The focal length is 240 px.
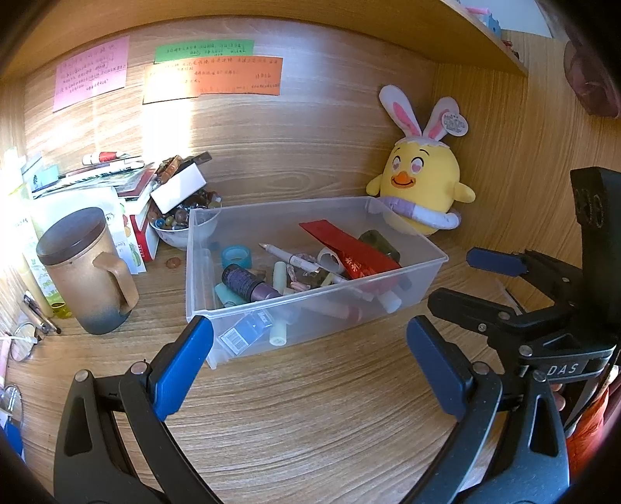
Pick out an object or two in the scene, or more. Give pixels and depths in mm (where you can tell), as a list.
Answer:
- teal tape roll (236, 256): 282 mm
- purple bottle (248, 283): 220 mm
- white pen (295, 260): 279 mm
- lidded brown mug (87, 271)
- clear plastic bin (435, 268)
- red packet (349, 248): 262 mm

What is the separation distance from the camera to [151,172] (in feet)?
0.849

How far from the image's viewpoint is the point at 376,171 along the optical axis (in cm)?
45.1

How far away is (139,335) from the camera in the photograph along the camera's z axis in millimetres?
190

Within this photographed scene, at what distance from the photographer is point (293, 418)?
0.155 metres

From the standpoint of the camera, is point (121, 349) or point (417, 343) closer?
point (417, 343)

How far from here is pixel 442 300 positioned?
0.120 metres

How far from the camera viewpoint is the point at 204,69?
239 mm

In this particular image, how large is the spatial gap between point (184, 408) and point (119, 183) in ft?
0.734

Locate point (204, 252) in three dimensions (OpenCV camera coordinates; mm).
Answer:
(-134, 2, 280)

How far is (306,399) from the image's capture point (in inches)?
6.71

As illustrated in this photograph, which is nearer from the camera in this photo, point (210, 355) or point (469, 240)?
point (210, 355)

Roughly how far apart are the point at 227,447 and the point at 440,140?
554 millimetres

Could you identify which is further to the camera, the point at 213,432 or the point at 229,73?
the point at 229,73

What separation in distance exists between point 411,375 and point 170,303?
267 millimetres

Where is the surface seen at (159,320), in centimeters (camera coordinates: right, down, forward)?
(-16.2, 7.5, 21.2)

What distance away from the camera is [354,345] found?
0.222 m

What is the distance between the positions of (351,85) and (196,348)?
0.421 meters
